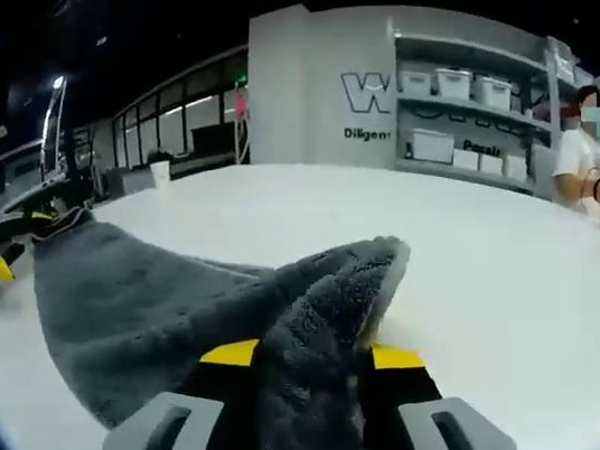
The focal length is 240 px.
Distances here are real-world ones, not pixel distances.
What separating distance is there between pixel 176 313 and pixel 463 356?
0.601ft

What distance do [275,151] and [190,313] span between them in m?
2.647

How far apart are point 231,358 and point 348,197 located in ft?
1.304

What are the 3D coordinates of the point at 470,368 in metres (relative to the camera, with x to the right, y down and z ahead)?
(0.098, 0.082, 0.091)

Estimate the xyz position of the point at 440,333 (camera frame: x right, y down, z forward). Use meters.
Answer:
(0.092, 0.070, 0.124)

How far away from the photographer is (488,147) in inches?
69.84

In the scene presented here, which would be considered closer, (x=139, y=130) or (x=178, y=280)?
(x=178, y=280)

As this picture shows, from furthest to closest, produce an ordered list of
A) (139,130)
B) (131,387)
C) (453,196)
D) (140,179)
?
(139,130) → (140,179) → (453,196) → (131,387)

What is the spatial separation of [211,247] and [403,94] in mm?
1933

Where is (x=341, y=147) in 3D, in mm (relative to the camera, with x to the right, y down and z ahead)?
(454, -854, 2475)

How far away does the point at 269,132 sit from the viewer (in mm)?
2556

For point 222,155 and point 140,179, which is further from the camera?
point 222,155

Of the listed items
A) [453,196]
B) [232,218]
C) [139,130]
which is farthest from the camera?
[139,130]

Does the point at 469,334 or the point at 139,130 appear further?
the point at 139,130

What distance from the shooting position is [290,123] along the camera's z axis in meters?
2.455

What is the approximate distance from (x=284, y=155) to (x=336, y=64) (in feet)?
3.984

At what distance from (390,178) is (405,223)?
391 mm

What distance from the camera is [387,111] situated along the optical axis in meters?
2.145

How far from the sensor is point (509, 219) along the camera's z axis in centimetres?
32.4

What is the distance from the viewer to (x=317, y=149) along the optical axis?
257.7 cm

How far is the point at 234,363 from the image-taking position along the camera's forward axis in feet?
0.261

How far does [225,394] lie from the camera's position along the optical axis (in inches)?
2.38

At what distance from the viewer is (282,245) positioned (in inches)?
10.09
